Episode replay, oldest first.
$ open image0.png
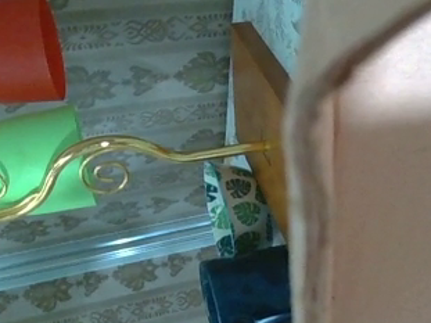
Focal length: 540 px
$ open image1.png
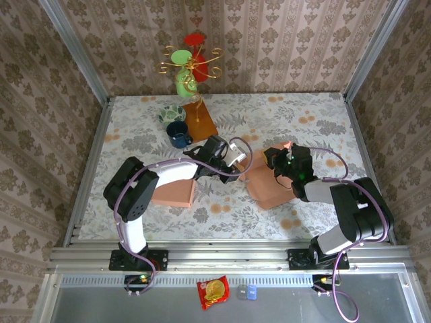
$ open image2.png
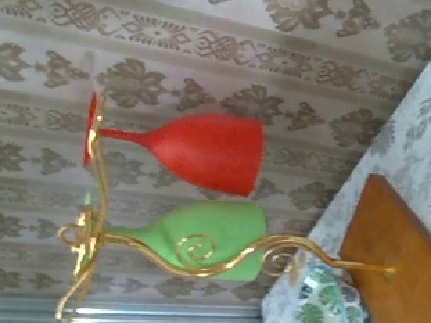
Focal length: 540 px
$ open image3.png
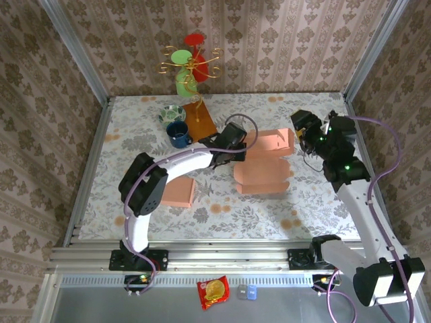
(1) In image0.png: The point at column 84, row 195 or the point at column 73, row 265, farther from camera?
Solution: the point at column 73, row 265
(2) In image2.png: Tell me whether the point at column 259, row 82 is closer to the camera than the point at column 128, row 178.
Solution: yes
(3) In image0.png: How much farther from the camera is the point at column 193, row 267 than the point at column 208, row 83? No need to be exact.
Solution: roughly 25 centimetres
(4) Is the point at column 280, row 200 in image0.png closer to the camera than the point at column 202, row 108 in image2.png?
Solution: yes
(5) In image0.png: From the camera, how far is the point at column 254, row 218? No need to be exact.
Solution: roughly 48 centimetres
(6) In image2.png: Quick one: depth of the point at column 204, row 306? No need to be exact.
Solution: roughly 99 centimetres
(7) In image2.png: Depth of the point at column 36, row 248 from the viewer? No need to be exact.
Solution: roughly 82 centimetres
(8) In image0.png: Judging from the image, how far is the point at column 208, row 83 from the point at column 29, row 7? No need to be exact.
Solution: roughly 25 centimetres
